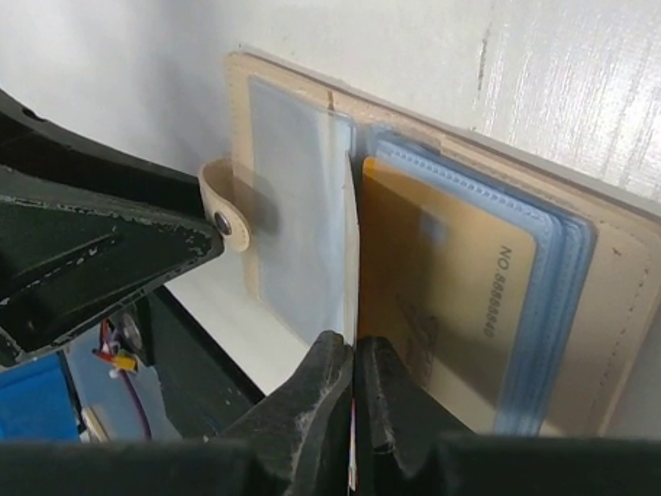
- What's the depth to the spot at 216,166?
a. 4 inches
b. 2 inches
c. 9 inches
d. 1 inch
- c
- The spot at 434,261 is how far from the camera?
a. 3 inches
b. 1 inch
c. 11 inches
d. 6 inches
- d
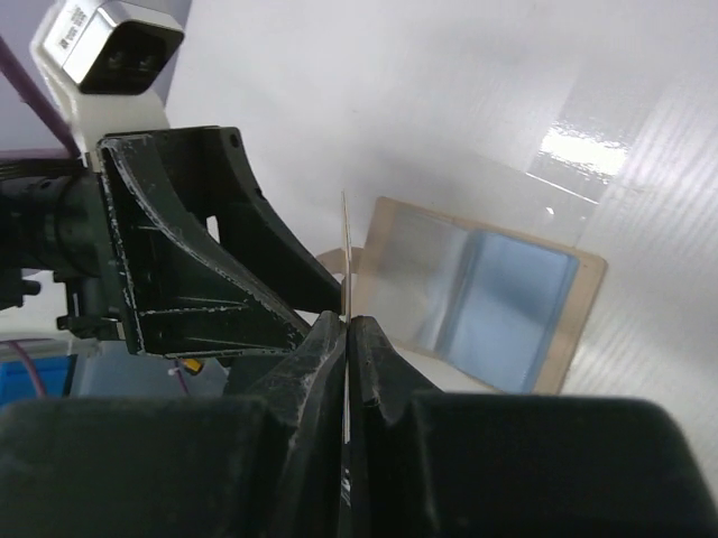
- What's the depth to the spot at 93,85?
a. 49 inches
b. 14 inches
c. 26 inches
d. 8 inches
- d
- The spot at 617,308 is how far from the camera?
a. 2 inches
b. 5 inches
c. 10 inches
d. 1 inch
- c
